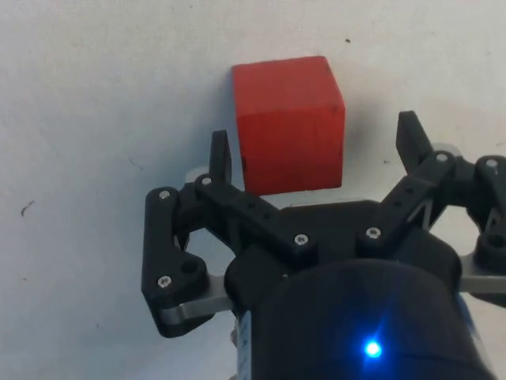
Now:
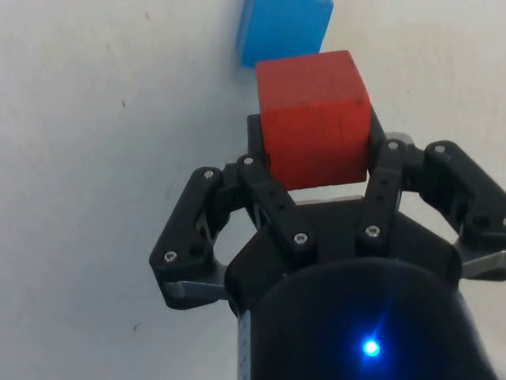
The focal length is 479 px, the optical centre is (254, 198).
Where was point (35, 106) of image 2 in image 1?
out of view
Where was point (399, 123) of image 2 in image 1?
out of view
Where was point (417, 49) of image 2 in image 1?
out of view
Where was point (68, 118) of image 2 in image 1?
out of view
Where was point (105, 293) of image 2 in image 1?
out of view
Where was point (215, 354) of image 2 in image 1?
hidden
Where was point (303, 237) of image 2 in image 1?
moved
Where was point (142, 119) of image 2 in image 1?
out of view
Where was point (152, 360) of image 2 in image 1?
[69, 268]
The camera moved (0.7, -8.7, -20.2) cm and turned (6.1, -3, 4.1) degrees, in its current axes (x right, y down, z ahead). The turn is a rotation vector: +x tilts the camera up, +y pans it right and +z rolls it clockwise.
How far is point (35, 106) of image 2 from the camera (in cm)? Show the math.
Match in image 1: out of view, so can't triangulate
Estimated depth: about 37.0 cm
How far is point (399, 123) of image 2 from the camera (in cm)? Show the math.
Match in image 1: out of view, so can't triangulate
Estimated depth: about 39.5 cm
